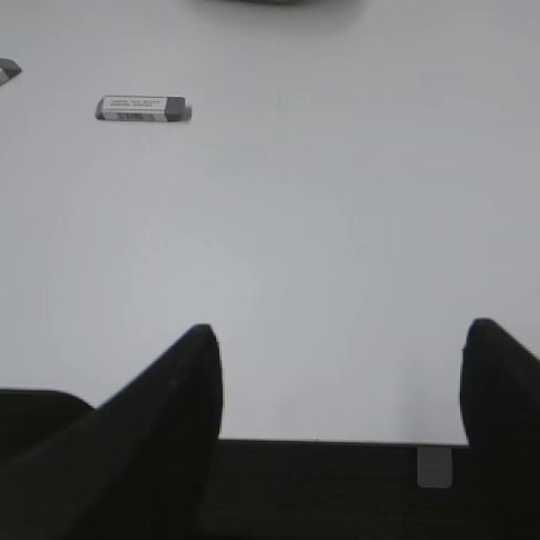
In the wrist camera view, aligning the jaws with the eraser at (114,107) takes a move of 0.155 metres to the left and 0.003 metres up.
